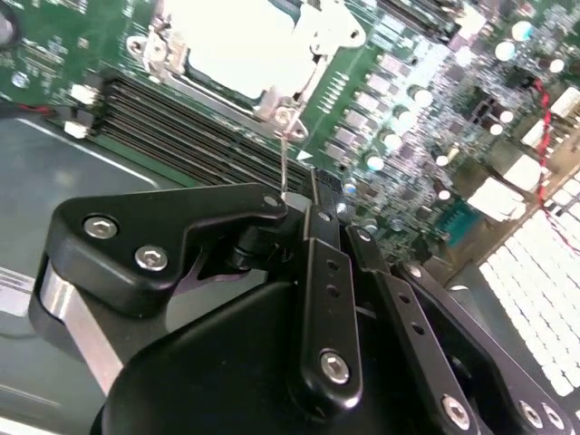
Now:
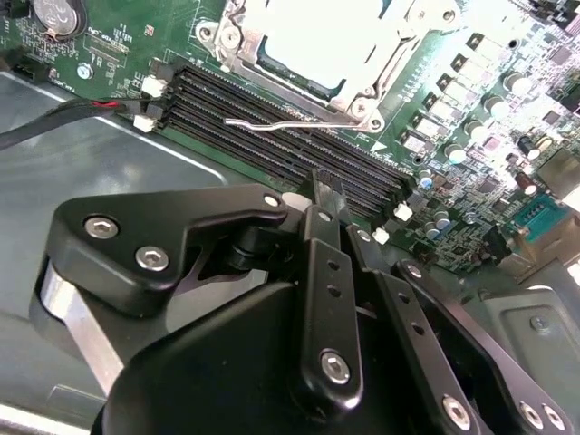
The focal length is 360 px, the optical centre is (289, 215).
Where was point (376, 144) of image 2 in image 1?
[301, 153]
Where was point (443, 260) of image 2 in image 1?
hidden
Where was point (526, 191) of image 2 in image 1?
[441, 196]
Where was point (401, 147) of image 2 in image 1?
[325, 155]
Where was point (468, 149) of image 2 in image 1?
[387, 157]
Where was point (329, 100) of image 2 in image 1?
[254, 110]
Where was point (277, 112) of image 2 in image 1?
[207, 122]
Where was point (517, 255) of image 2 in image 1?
[440, 259]
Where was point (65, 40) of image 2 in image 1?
[1, 50]
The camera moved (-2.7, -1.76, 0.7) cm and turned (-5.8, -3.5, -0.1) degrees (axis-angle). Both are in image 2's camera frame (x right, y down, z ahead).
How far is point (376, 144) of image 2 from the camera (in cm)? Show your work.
Match in image 1: (301, 153)
Lens distortion: small
Corrected for the turn = (301, 153) rotated by (5.8, 3.5, 0.1) degrees = (324, 114)
Shift in x = 324 - 376 = -52 px
Pixels from centre = 324 - 289 = 35 px
Depth = (focal length * move right - pixels from centre * move ahead) / shift = (360 * (-2.7) - 35 * 0.7) / (-52) = (-972 - 24.5) / (-52) = -996.5 / (-52) = 19.2 cm
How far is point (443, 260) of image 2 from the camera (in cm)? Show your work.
Match in image 1: hidden, so can't triangulate
Depth ≈ 23.6 cm
